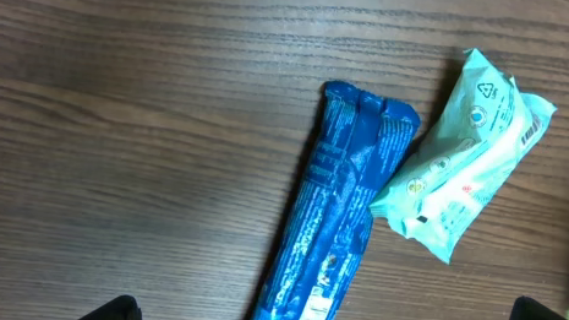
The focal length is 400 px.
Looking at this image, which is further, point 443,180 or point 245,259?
point 245,259

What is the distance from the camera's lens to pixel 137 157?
0.241 meters

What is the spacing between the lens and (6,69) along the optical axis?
22.0cm

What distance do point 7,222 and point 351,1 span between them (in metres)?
0.237

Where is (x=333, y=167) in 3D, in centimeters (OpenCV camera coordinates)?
(2.9, 0.4, 23.3)

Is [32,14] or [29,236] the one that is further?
[29,236]

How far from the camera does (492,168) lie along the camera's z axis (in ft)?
0.777

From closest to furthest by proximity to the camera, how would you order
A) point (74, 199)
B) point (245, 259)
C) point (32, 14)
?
point (32, 14) < point (74, 199) < point (245, 259)

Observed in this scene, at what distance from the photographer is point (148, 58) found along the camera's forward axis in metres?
0.227

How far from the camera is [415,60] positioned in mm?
247

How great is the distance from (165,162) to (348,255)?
12.5cm

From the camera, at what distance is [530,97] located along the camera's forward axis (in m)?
0.248

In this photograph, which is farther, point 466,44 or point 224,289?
point 224,289

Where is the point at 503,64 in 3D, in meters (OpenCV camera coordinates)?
(0.146, -0.064, 0.256)

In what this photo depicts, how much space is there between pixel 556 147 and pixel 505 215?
2.43 inches

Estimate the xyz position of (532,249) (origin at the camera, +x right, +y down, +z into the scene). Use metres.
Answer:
(0.201, 0.072, 0.302)

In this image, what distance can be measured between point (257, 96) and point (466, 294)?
228mm

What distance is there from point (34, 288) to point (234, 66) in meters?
0.184

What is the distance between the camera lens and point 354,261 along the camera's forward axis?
0.821 ft

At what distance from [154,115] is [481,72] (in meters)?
0.191

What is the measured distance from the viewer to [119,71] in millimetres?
227

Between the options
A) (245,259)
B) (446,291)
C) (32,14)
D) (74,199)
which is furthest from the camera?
(446,291)

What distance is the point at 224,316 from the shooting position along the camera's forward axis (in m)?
0.278
